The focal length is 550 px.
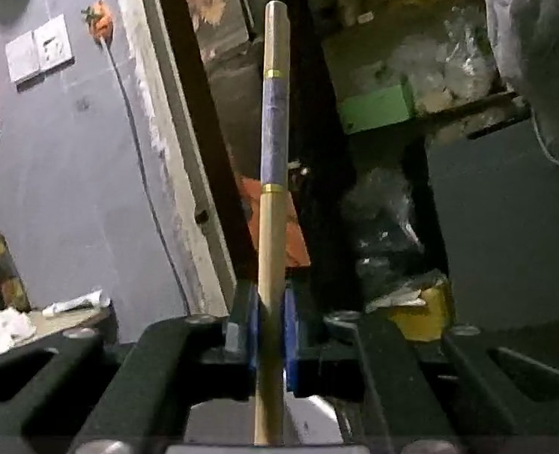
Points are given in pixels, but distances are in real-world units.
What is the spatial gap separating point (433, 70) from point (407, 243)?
67.1 centimetres

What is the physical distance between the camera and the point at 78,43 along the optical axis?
942mm

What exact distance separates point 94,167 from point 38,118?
6.67 inches

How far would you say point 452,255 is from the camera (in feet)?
3.917

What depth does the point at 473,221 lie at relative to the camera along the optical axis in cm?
113.8

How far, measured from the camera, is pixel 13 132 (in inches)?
41.37

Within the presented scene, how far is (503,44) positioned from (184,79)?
0.582 metres

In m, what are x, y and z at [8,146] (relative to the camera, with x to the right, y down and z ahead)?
(-0.571, -0.158, 1.065)

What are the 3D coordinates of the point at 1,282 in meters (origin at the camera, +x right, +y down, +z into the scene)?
(-0.598, 0.133, 1.093)

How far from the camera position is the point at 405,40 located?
1949 mm

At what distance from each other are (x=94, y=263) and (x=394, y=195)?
44.20 inches

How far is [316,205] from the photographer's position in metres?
1.705

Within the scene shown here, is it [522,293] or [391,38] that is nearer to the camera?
[522,293]

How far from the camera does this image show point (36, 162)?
1.045 m

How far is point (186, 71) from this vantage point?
97.3 centimetres

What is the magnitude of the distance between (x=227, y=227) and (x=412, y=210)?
3.178 feet

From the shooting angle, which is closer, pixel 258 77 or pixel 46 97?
pixel 46 97

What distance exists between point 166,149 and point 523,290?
80.2cm

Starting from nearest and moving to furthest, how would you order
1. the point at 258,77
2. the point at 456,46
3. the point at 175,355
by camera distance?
the point at 175,355 < the point at 258,77 < the point at 456,46

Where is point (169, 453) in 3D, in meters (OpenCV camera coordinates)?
(-0.012, 0.026, 0.058)

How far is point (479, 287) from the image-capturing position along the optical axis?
3.884ft

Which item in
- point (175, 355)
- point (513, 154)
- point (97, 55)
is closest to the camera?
point (175, 355)

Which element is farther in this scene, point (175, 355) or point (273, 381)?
point (273, 381)
